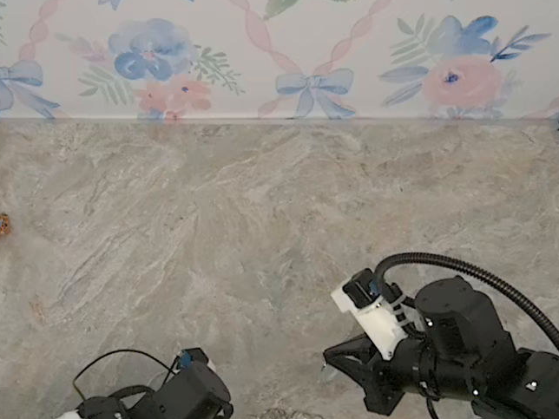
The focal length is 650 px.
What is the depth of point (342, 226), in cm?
108.5
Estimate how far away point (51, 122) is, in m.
1.248
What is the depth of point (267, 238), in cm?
107.6
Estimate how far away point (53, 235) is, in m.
1.075
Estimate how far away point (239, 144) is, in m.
1.205
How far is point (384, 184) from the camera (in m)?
1.148
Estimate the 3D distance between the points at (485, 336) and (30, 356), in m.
0.632
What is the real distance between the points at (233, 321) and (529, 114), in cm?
74.1
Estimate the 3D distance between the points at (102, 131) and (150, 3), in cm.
27.2
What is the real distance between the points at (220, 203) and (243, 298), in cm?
19.2
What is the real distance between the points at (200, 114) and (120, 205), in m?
0.267
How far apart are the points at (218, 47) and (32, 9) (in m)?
0.319
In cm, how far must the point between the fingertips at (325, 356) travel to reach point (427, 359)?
14.8
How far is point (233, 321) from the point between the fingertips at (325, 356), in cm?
22.2
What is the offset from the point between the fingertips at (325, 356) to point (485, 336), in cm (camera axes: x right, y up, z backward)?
12.2, 6.5, 18.1
